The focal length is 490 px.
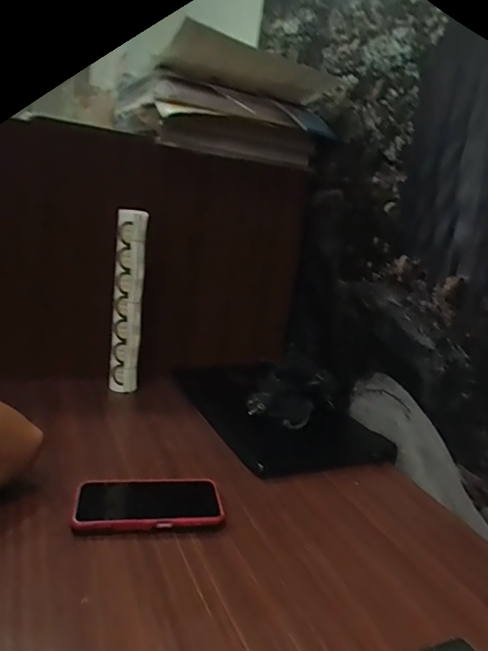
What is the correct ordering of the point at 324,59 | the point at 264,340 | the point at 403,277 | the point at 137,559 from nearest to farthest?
1. the point at 137,559
2. the point at 403,277
3. the point at 324,59
4. the point at 264,340

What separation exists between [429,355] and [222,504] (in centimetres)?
39.0

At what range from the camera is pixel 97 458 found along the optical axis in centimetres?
73.5

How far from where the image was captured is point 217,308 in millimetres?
1156

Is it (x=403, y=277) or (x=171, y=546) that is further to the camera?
(x=403, y=277)

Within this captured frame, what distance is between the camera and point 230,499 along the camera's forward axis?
2.032 feet

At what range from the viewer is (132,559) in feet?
1.63

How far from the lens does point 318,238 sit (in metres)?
1.03

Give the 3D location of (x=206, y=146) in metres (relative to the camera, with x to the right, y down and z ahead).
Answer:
(-0.071, -0.341, 0.930)

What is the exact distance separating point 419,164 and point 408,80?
143 millimetres

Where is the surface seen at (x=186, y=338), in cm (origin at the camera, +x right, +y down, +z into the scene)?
(-13.1, 3.0, 111.8)

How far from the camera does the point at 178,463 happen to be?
0.68 m

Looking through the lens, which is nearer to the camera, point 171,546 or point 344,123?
point 171,546

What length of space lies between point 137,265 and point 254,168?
1.160 feet

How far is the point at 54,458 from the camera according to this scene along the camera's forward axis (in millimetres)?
674

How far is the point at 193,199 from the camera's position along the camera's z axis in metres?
0.92

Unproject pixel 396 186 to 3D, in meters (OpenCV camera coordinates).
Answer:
(0.252, -0.230, 0.805)

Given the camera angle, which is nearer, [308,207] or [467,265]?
[467,265]

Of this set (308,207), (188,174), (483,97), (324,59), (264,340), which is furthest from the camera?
(264,340)

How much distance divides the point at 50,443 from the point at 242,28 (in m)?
1.05

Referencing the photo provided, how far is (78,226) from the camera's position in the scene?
0.78 m

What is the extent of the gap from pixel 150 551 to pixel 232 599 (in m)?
0.10

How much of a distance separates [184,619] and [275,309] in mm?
909
